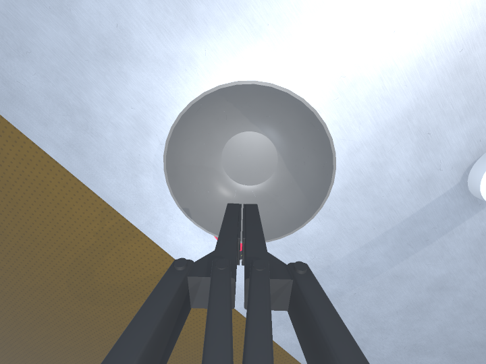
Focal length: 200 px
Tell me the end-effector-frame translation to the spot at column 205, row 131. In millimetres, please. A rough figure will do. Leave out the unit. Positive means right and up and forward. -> (-49, +29, +149)
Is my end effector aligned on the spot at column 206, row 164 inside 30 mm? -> no
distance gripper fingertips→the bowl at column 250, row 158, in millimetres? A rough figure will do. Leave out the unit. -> 165
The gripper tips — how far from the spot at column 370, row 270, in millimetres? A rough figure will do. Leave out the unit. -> 347
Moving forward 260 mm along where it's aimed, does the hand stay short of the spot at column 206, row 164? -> no
